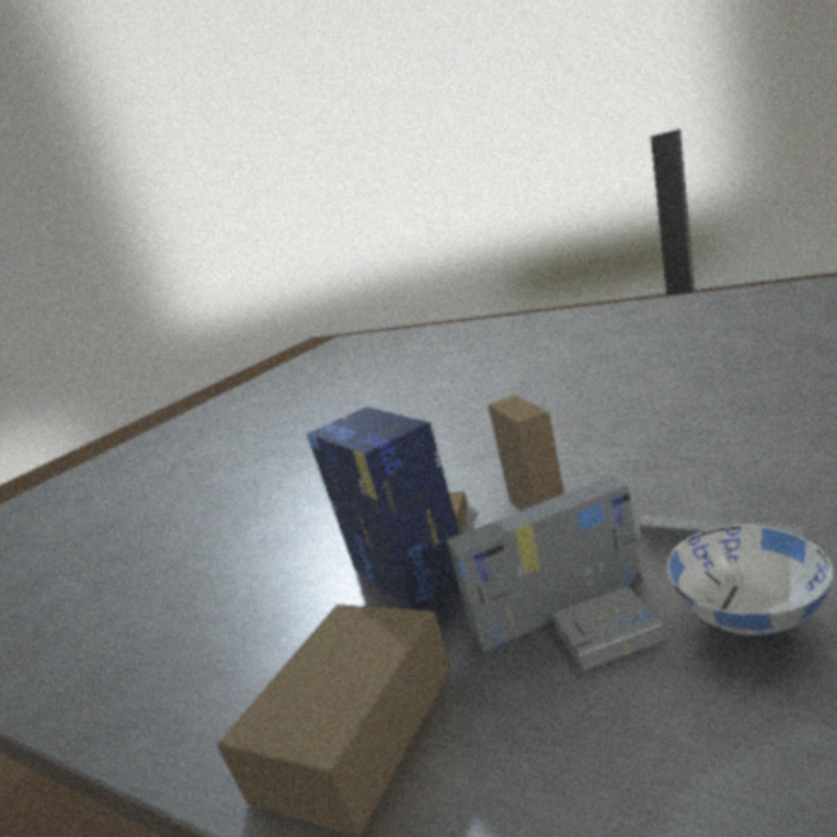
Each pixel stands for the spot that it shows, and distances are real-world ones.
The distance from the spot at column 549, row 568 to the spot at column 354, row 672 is 14.5 cm.
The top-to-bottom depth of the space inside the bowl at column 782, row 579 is 3.2 cm.
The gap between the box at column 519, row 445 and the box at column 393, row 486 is 7.7 cm.
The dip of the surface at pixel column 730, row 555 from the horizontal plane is 54 deg.
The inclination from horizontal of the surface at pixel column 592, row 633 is 0 deg.
